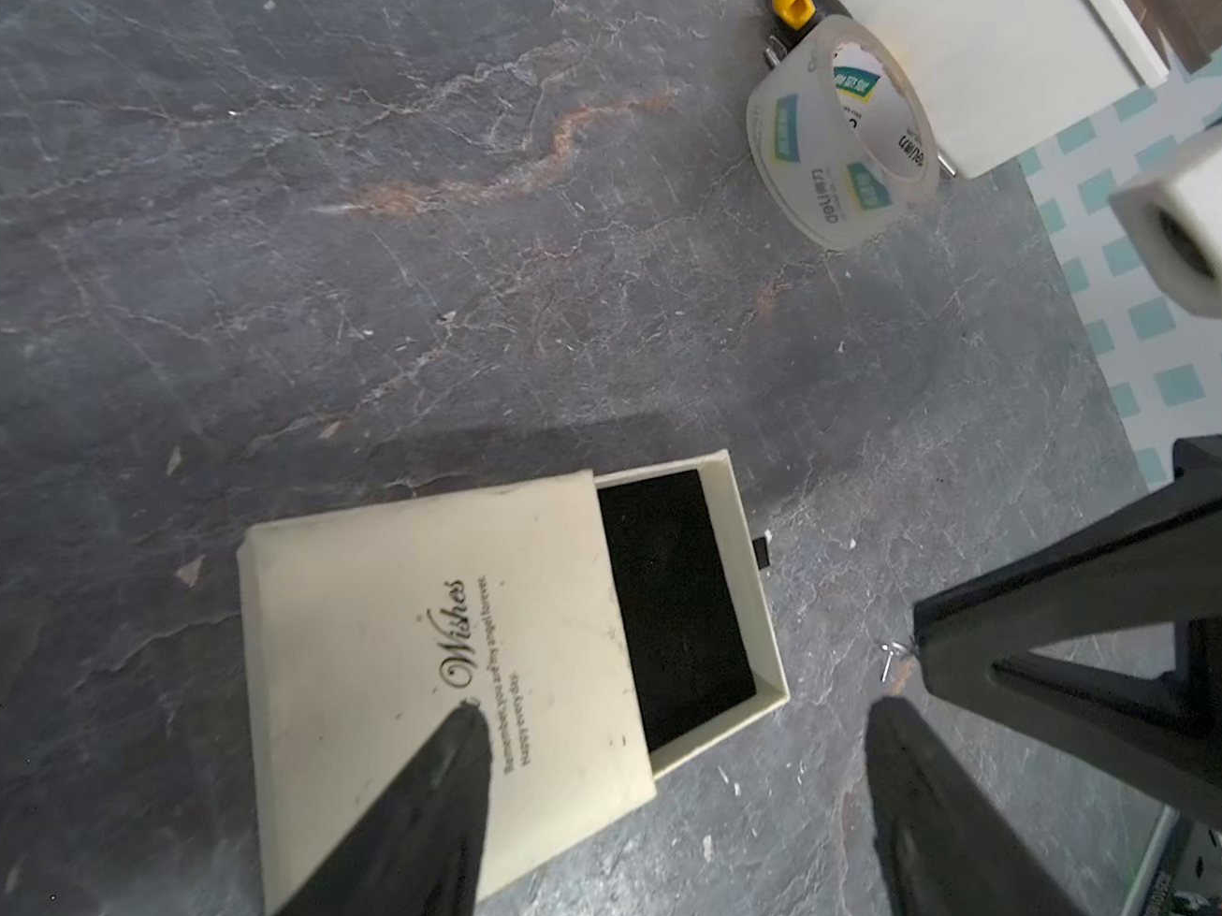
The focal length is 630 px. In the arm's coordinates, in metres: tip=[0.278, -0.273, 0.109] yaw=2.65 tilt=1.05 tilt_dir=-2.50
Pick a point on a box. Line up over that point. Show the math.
Box: at (564, 600)
Spot straight below the gripper: (509, 729)
Gap right in the picture ≈ 0.012 m
Gap up in the picture ≈ 0.027 m
Picture right, in the arm's axes = (cos(yaw), sin(yaw)) = (cos(2.65), sin(2.65)) = (-0.882, 0.472)
Picture up, in the arm's axes = (-sin(yaw), cos(yaw)) = (-0.472, -0.882)
Move = gap right · picture right + gap up · picture up = 0.012 · (-0.882, 0.472) + 0.027 · (-0.472, -0.882) = (-0.023, -0.018) m
Goal = tip + move = (0.278, -0.273) + (-0.023, -0.018) = (0.255, -0.291) m
Distance to move = √((-0.023)² + (-0.018)²) = 0.029 m
Lined up before moving (within 0.02 m)? 0.029 ≥ 0.02, so no
